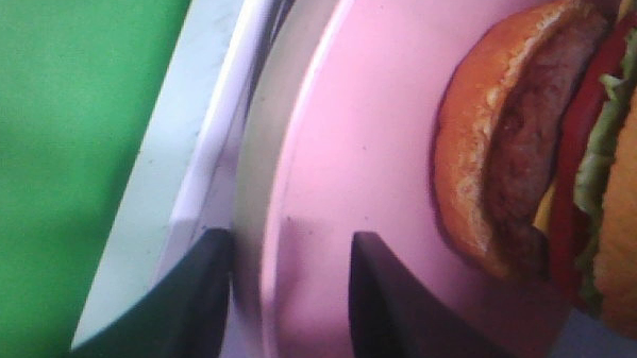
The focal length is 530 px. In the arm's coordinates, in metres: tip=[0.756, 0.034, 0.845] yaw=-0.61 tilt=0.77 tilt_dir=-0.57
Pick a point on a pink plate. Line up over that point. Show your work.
Pink plate: pixel (371, 107)
Going straight down, the gripper lands at: (227, 227)
Gap right in the image ≈ 0.050 m
Gap up in the image ≈ 0.024 m
Image right, in the arm's axes = (cos(yaw), sin(yaw)) = (cos(-0.61), sin(-0.61)) = (0.820, -0.573)
Image up, in the arm's axes = (-sin(yaw), cos(yaw)) = (0.573, 0.820)
Move = gap right * image right + gap up * image up = 0.050 * (0.820, -0.573) + 0.024 * (0.573, 0.820) = (0.055, -0.009) m
Target = tip + move = (0.756, 0.034) + (0.055, -0.009) = (0.811, 0.025) m
Length of the move = sqrt(0.055^2 + (-0.009)^2) = 0.056 m
Lined up before the move (within 0.02 m)? 0.056 >= 0.02, so no
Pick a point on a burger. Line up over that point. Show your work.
Burger: pixel (531, 139)
Going straight down, the gripper lands at: (227, 227)
Gap right in the image ≈ 0.078 m
Gap up in the image ≈ 0.016 m
Image right, in the arm's axes = (cos(yaw), sin(yaw)) = (cos(-0.61), sin(-0.61)) = (0.820, -0.573)
Image up, in the arm's axes = (-sin(yaw), cos(yaw)) = (0.573, 0.820)
Move = gap right * image right + gap up * image up = 0.078 * (0.820, -0.573) + 0.016 * (0.573, 0.820) = (0.073, -0.032) m
Target = tip + move = (0.756, 0.034) + (0.073, -0.032) = (0.829, 0.002) m
Length of the move = sqrt(0.073^2 + (-0.032)^2) = 0.080 m
Lined up before the move (within 0.02 m)? 0.080 >= 0.02, so no
